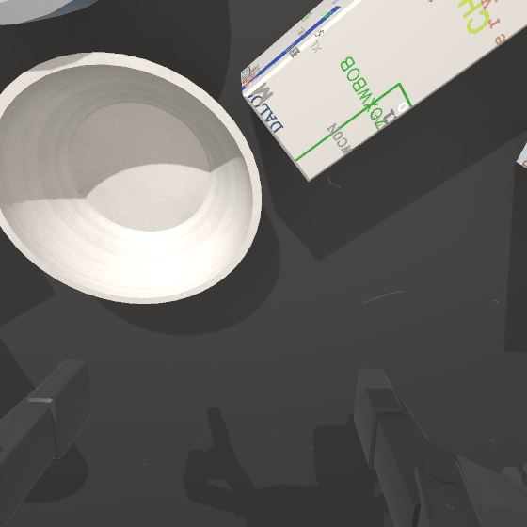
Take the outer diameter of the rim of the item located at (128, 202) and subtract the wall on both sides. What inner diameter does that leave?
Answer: 8 cm
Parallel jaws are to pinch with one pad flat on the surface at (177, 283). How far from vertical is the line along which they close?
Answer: 68 degrees
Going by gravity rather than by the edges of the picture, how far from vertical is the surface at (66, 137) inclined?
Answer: 42 degrees
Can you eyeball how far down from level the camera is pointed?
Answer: 54 degrees
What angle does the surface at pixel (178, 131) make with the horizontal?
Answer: 0 degrees
